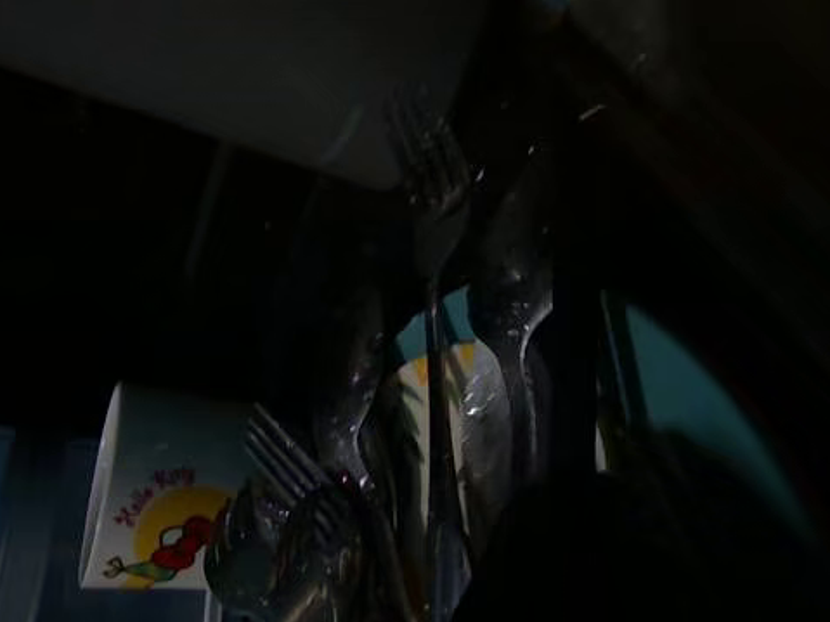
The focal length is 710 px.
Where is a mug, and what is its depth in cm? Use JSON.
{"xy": [170, 465], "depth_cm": 27.2}
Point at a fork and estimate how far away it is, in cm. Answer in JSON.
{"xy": [432, 170], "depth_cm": 17.0}
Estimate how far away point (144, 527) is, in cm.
26.8
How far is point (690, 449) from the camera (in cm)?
10.8
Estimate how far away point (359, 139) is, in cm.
25.7
